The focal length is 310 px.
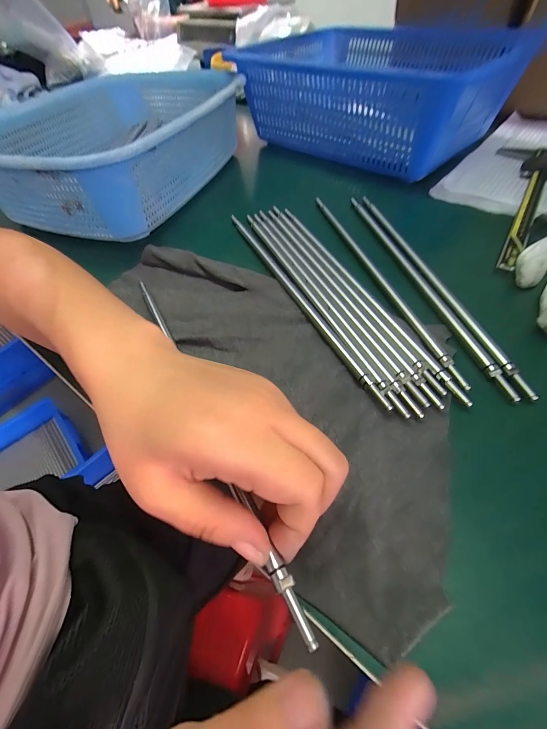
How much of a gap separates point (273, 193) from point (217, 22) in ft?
1.703

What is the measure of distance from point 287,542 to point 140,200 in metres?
0.331

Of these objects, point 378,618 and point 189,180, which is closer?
point 378,618

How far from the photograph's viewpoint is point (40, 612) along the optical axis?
8.70 inches

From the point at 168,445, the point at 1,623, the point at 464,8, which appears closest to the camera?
the point at 168,445

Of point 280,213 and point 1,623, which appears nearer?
point 1,623

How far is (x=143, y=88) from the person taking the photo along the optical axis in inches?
18.29

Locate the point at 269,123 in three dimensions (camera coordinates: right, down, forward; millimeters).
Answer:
(-6, -352, 452)

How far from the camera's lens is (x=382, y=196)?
0.406 metres

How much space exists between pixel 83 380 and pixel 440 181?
0.437m

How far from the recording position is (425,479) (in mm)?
169

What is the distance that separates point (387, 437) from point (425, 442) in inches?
0.84

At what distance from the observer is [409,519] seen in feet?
0.516

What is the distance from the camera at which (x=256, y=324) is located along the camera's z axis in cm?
24.9

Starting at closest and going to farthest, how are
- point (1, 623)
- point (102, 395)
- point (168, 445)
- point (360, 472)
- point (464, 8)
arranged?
1. point (168, 445)
2. point (102, 395)
3. point (360, 472)
4. point (1, 623)
5. point (464, 8)

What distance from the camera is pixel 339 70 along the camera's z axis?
0.327 m

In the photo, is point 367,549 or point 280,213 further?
point 280,213

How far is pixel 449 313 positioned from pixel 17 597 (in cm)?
36.8

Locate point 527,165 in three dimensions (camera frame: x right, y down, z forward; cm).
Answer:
(30.1, -23.5, 36.7)

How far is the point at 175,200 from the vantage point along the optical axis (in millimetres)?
363

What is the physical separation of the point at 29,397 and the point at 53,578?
0.990 m

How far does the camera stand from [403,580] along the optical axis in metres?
0.140

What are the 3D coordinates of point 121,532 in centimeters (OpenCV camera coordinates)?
(-14.2, 15.8, 29.0)
